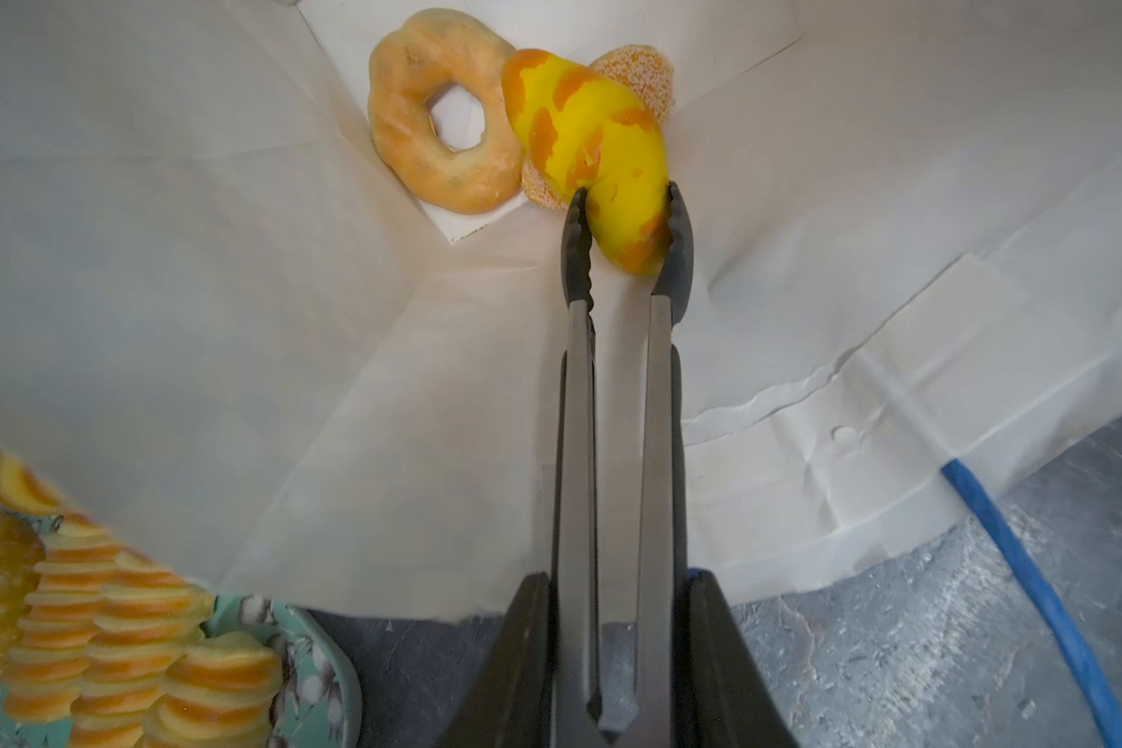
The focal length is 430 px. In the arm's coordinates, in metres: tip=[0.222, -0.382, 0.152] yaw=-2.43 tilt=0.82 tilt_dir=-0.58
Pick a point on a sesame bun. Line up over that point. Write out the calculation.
Sesame bun: at (643, 71)
Where the gripper would land: (612, 605)
Error right in the image ~ -0.002 m
Error up in the image ~ 0.227 m
Image right, in the arm's axes = (cos(yaw), sin(yaw)) = (cos(-2.43), sin(-2.43)) = (-0.757, -0.653)
Image up, in the arm's axes = (-sin(yaw), cos(yaw)) = (0.653, -0.757)
Move = error right * image right + error up * image up = -0.002 * (-0.757, -0.653) + 0.227 * (0.653, -0.757) = (0.150, -0.171) m
Goal = tip + move = (0.222, -0.382) + (0.150, -0.171) = (0.372, -0.553) m
Distance to move = sqrt(0.150**2 + (-0.171)**2) = 0.227 m
Lined up before moving (within 0.02 m)? 0.227 >= 0.02, so no
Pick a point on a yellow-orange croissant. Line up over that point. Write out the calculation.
Yellow-orange croissant: at (592, 149)
Where the gripper would land: (612, 605)
Error right in the image ~ -0.013 m
Error up in the image ~ 0.138 m
Image right, in the arm's axes = (cos(yaw), sin(yaw)) = (cos(-2.43), sin(-2.43)) = (-0.757, -0.653)
Image up, in the arm's axes = (-sin(yaw), cos(yaw)) = (0.653, -0.757)
Move = error right * image right + error up * image up = -0.013 * (-0.757, -0.653) + 0.138 * (0.653, -0.757) = (0.100, -0.096) m
Goal = tip + move = (0.222, -0.382) + (0.100, -0.096) = (0.322, -0.478) m
Distance to move = sqrt(0.100**2 + (-0.096)**2) = 0.139 m
Lined up before moving (within 0.02 m)? 0.139 >= 0.02, so no
